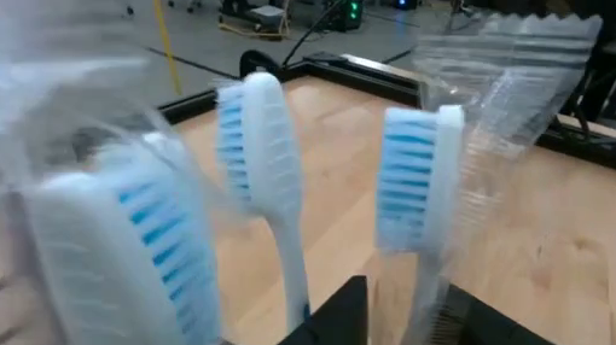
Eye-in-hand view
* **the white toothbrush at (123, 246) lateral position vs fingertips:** Left 50 mm
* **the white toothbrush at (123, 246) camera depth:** 67 mm
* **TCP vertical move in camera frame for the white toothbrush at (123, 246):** Up
